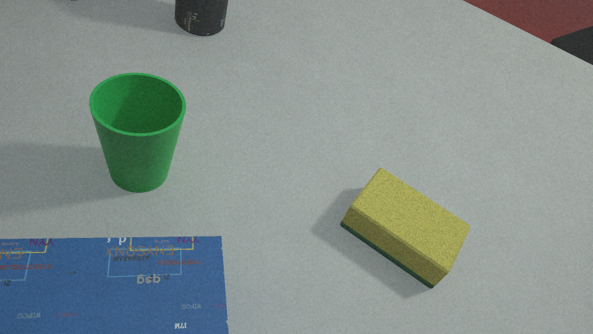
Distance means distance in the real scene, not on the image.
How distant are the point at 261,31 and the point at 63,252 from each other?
1.385ft

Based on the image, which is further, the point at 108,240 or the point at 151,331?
the point at 108,240

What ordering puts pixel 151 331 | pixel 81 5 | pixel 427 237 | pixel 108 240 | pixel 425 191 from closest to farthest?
pixel 151 331, pixel 108 240, pixel 427 237, pixel 425 191, pixel 81 5

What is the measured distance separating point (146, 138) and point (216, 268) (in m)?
0.12

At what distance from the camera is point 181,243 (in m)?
0.35

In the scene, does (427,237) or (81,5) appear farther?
(81,5)

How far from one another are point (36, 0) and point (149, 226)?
358 millimetres

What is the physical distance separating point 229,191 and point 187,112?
0.11m

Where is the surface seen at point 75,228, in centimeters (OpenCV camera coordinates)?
(-18.7, 5.2, 39.2)

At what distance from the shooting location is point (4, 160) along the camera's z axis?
41.7 cm

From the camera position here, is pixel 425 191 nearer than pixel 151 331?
No

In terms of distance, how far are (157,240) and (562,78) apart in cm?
72.5

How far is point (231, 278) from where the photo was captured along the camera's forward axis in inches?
15.67

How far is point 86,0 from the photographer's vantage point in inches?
23.46

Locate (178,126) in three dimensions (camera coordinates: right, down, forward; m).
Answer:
(-0.098, -0.034, 0.382)

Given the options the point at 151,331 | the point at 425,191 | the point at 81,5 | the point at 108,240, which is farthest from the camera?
the point at 81,5

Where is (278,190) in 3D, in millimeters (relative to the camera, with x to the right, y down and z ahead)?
(-18, 24, 473)

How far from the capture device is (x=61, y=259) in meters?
0.32

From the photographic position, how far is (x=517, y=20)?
7.890ft

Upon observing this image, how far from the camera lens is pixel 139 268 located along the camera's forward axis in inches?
13.12

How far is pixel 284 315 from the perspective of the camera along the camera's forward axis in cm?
38.8

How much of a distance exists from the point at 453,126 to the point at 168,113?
37.8cm

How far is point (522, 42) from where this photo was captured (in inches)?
32.58
